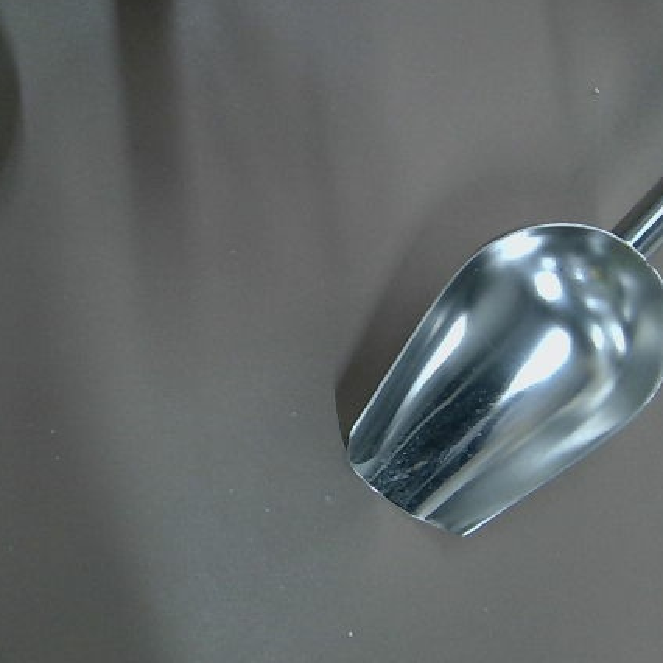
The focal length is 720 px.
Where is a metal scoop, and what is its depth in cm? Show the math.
Location: (540, 350)
Endpoints: (523, 230), (650, 399)
Span in pixels = √((650 - 523)² + (399 - 230)²) = 211 px
True span ≈ 9.1 cm
Distance from the camera = focal length × true span / span in pixels = 720 × 9.1 / 211 = 31.1 cm
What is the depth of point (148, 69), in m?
0.313
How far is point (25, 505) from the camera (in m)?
0.315
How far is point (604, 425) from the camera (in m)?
0.309
